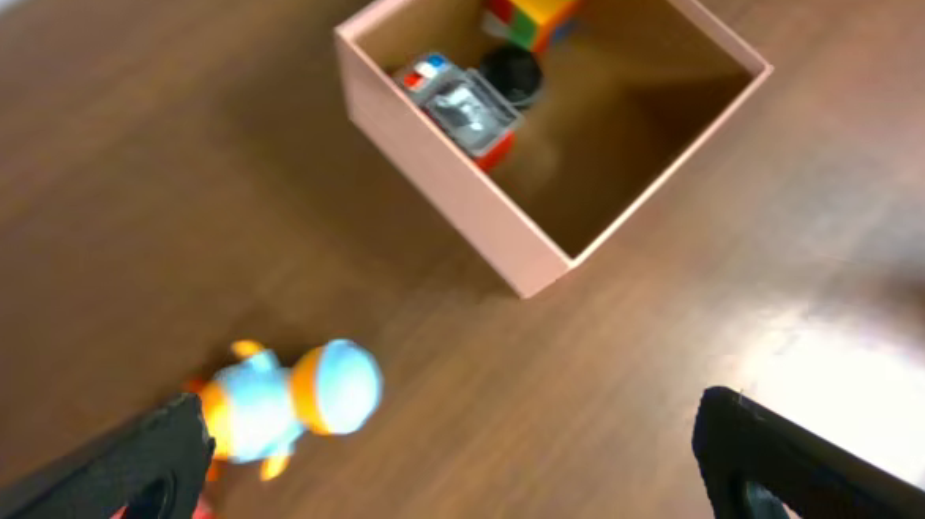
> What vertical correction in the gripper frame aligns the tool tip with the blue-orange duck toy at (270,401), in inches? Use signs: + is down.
5.6
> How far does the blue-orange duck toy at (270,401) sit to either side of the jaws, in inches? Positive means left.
4.2
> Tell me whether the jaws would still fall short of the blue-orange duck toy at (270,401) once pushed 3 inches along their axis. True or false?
true
